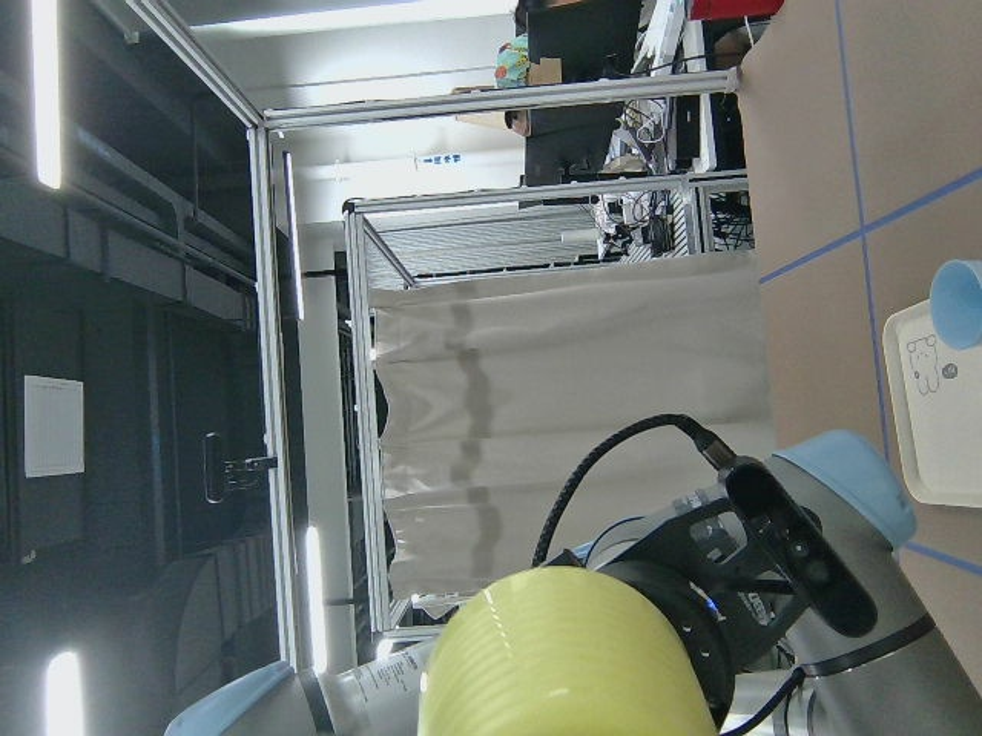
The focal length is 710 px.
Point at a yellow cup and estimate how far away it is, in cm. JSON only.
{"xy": [602, 660], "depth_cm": 19.9}
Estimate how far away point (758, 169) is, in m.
1.27
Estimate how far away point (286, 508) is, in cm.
131.2
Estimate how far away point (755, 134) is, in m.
1.27
